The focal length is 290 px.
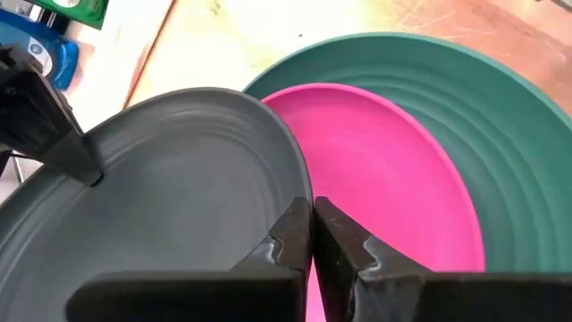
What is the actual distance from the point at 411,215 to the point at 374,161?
0.120 ft

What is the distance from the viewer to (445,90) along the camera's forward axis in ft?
0.528

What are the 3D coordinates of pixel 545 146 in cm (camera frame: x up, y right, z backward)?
(0.8, 12.1, -13.3)

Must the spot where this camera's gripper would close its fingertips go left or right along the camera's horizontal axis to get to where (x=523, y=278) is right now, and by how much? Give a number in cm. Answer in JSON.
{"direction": "right", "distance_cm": 1.8}

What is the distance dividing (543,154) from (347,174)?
0.097m

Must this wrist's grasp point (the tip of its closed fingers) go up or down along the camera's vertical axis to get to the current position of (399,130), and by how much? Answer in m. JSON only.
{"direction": "up", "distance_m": 0.037}

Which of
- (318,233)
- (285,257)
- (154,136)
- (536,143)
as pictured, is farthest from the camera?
(154,136)

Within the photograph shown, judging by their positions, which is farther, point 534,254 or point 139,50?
point 139,50

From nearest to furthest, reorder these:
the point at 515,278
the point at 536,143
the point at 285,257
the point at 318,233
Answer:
1. the point at 515,278
2. the point at 285,257
3. the point at 318,233
4. the point at 536,143

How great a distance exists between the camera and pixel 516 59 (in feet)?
0.551

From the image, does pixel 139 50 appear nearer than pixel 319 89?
No

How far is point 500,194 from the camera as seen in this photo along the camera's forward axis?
0.153 m

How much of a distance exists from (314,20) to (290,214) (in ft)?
0.680

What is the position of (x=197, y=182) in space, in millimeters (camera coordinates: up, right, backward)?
(-10, -50, -163)

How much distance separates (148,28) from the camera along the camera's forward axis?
36.3 centimetres

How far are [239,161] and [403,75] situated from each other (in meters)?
0.108

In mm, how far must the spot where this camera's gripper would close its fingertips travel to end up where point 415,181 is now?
77

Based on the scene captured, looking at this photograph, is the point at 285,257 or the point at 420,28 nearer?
the point at 285,257

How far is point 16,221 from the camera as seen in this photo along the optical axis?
0.602 ft

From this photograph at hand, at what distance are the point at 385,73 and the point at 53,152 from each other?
0.219 metres

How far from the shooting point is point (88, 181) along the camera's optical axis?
192mm

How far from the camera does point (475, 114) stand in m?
0.155

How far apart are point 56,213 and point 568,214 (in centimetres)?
29.0

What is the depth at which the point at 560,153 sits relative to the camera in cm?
12.9

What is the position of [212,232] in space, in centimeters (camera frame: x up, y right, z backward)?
(-3.6, -3.9, -15.4)

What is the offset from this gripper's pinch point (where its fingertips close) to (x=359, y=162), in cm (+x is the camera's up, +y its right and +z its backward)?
(1.9, 3.5, -6.8)

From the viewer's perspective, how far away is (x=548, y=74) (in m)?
0.160
